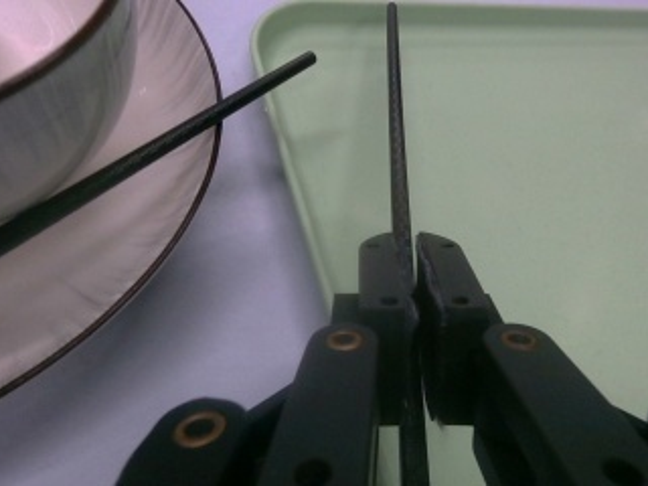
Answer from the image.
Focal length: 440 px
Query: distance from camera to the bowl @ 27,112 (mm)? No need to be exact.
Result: 81
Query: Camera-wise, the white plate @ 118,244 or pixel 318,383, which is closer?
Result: pixel 318,383
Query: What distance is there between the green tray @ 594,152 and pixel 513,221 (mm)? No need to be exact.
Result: 70
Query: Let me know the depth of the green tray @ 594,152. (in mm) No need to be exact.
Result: 200
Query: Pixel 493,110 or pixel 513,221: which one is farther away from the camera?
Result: pixel 493,110
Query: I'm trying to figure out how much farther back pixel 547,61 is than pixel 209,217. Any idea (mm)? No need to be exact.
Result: 72
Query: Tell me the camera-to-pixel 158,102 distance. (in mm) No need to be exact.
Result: 150
